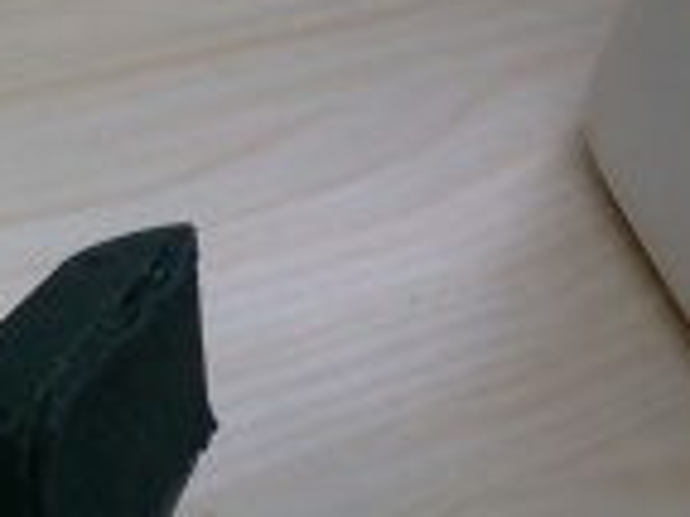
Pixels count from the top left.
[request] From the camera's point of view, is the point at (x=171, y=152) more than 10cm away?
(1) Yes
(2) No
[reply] 1
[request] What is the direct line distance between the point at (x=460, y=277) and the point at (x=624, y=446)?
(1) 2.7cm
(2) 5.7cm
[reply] 2
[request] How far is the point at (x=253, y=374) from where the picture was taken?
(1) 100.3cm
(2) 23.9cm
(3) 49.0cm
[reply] 2
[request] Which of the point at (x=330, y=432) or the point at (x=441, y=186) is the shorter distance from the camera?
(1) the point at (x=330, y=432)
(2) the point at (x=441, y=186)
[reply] 1
